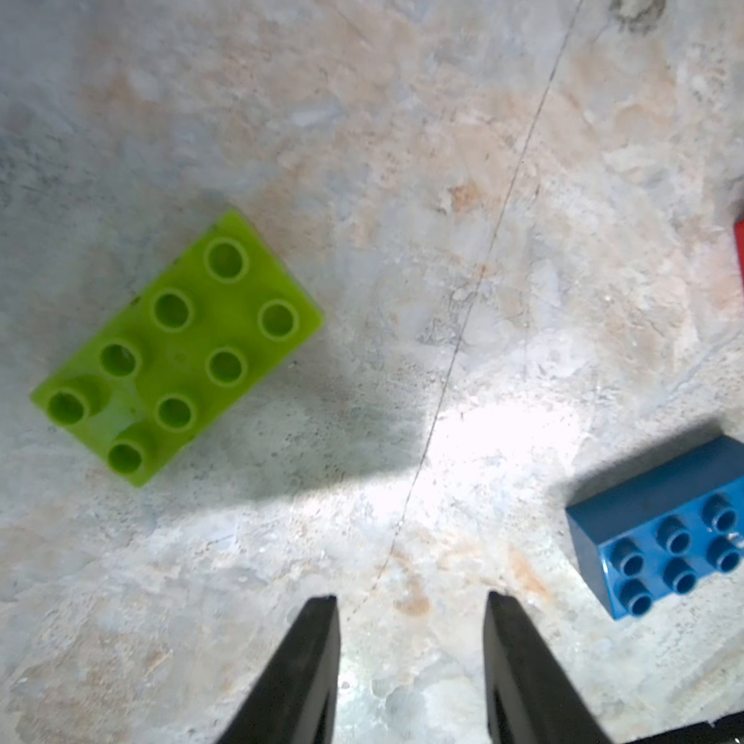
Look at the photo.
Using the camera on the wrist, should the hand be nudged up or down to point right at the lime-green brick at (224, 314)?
up
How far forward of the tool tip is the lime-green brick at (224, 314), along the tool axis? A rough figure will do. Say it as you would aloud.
three centimetres
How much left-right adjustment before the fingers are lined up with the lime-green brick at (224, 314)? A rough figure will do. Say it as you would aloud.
left: four centimetres
